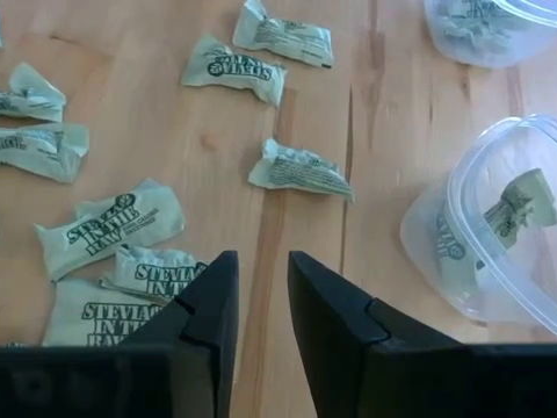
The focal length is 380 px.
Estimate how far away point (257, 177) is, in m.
0.186
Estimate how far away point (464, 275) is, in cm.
18.6
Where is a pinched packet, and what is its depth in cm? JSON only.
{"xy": [43, 149], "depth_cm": 15.8}
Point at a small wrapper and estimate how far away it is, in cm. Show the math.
Pixel: (290, 168)
Edge pixels: (260, 160), (351, 191)
Apparent span = sqrt((351 - 260)^2 + (191 - 160)^2) = 96 px
True span ≈ 4.7 cm
Depth = focal length * true span / apparent span = 380 * 4.7 / 96 = 18.6 cm
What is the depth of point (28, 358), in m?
0.033
